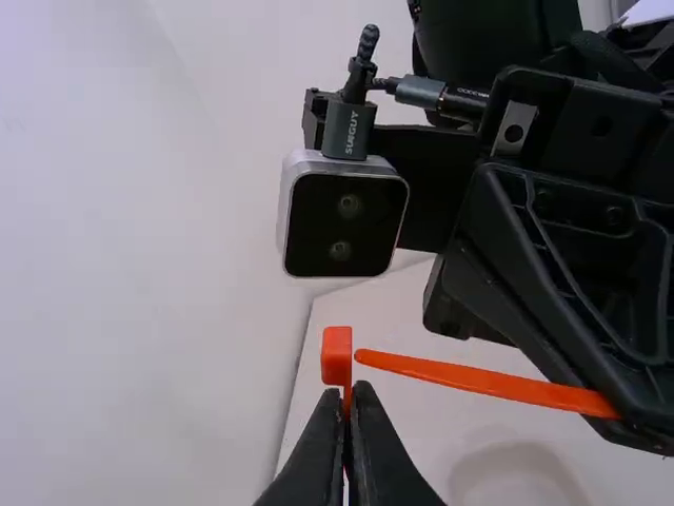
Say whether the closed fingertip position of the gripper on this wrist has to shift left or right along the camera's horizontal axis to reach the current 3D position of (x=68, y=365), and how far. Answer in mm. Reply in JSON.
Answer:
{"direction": "left", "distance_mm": 271}

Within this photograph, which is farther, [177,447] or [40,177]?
[177,447]

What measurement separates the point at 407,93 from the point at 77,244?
435mm

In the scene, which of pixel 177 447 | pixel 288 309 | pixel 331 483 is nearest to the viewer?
pixel 331 483

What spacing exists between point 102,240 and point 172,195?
18.0cm

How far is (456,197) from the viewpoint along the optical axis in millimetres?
156

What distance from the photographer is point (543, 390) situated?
8.4 cm

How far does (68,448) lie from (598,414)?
0.442m

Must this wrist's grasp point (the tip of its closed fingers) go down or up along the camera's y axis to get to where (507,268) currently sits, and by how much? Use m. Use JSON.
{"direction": "up", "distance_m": 0.031}

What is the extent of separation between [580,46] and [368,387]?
0.648ft

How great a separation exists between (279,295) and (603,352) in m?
0.835

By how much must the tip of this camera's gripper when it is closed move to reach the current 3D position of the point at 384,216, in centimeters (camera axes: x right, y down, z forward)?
(1.3, -4.9, 5.0)

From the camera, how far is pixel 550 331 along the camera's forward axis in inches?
3.74

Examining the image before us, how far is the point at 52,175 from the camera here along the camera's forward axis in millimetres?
453

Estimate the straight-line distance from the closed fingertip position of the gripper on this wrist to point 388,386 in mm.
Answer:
620

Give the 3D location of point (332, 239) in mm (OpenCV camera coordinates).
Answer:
(-5, -6, 144)

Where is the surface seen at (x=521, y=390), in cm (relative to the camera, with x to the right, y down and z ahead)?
(3.7, 2.8, 8.6)

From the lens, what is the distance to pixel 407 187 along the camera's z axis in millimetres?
141

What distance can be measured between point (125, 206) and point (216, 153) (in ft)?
1.091

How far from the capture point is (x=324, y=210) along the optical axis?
0.454ft

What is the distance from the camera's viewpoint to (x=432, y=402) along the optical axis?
0.615 meters

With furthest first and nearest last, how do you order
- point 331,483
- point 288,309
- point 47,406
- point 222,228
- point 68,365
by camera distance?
point 288,309 → point 222,228 → point 68,365 → point 47,406 → point 331,483

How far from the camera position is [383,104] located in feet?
2.714

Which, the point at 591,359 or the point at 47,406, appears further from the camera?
the point at 47,406

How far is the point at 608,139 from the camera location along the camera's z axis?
5.08 inches

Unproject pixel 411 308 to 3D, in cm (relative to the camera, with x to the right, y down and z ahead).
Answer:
(13.4, 10.6, 85.0)

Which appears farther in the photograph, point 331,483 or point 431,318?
point 431,318
